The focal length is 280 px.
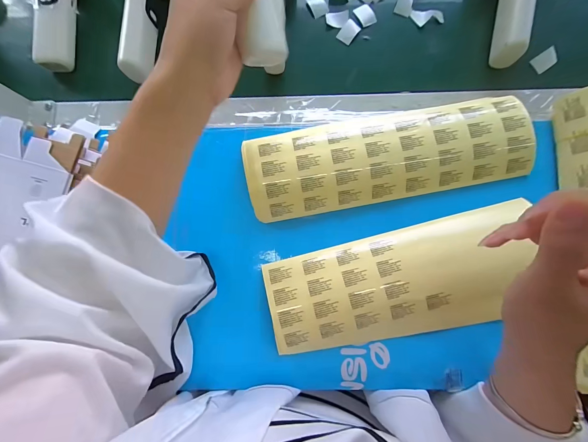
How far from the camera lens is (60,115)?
1.163 feet

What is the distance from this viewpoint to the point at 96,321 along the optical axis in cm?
20.7

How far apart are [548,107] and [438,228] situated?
213 mm

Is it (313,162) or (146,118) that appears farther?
(313,162)

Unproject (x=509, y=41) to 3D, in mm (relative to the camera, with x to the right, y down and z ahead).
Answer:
(244, -203, 313)

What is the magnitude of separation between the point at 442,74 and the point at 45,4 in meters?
0.504

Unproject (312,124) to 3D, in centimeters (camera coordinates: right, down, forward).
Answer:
(2.2, -11.5, 33.1)

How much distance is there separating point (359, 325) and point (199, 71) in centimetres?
27.0

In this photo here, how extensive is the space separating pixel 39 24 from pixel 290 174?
36.9cm

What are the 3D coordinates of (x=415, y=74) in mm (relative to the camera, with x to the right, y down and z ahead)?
(158, -189, 359)

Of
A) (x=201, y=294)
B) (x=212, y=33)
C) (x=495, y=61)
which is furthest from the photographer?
(x=495, y=61)

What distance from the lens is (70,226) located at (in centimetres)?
20.2

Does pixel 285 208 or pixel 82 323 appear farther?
pixel 285 208

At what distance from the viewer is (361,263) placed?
0.294 metres

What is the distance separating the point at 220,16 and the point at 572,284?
0.884 feet

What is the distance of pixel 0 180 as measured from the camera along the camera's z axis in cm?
29.3

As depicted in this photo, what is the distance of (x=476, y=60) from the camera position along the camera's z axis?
1.176ft

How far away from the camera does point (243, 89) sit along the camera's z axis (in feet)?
1.191

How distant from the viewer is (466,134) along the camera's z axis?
298 mm

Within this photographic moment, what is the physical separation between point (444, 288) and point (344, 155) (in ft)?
0.557

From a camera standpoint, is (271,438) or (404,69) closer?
(271,438)

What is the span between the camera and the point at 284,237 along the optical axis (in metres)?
0.341

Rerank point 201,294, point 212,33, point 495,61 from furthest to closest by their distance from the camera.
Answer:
point 495,61 → point 201,294 → point 212,33
